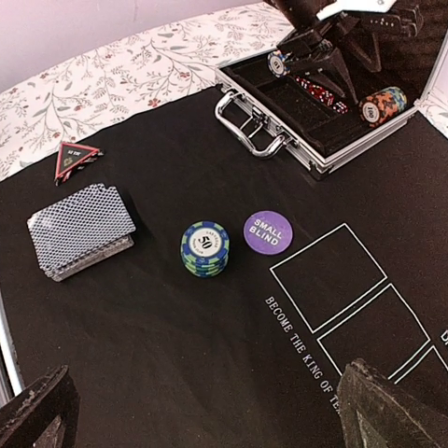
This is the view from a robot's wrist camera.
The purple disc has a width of 1.9 inches.
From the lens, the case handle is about 13.1 inches away.
